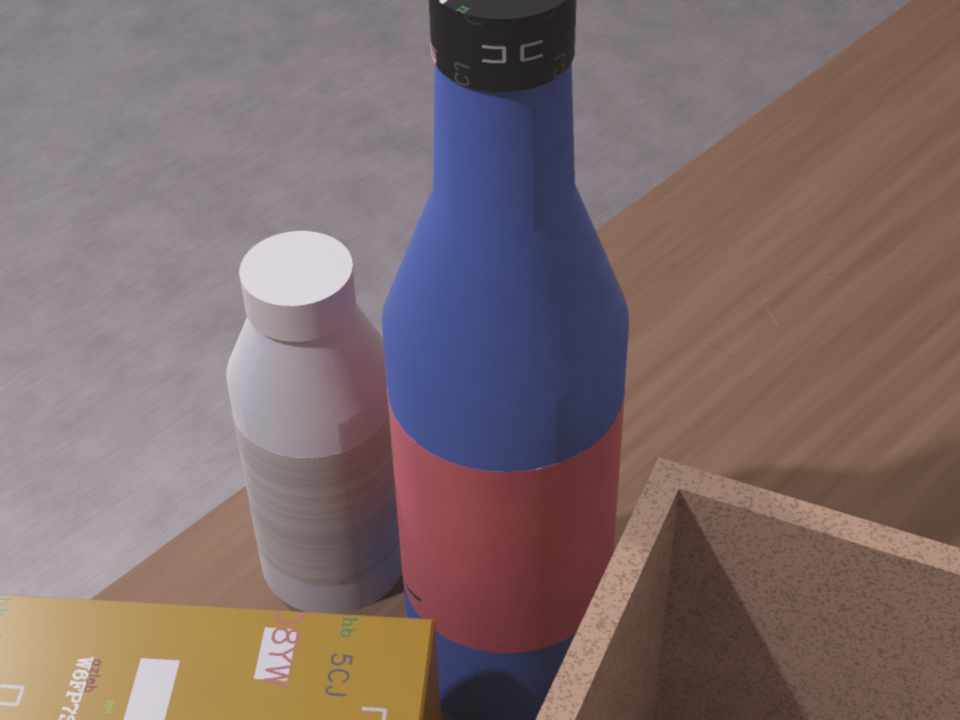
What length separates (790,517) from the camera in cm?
35.7

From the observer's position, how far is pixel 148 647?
1.314ft

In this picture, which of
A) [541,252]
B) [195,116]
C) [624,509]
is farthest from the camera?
[195,116]

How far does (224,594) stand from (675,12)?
1650mm

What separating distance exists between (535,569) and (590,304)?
0.266 feet

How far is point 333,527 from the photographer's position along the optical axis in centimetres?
45.7

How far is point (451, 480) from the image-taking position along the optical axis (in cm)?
38.2

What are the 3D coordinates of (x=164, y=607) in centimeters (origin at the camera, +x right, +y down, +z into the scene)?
(-8.2, 6.5, 40.9)

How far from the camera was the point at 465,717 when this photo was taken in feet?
1.494

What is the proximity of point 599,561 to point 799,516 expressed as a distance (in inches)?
3.03

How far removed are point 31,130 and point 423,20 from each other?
513mm

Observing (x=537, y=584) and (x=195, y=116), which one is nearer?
(x=537, y=584)

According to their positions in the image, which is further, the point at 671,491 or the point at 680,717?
the point at 680,717

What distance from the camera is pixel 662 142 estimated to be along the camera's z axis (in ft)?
5.995

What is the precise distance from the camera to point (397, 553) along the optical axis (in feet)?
1.599

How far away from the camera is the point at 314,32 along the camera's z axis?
200.4 cm

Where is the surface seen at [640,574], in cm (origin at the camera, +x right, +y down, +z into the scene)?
(3.6, 4.7, 34.7)
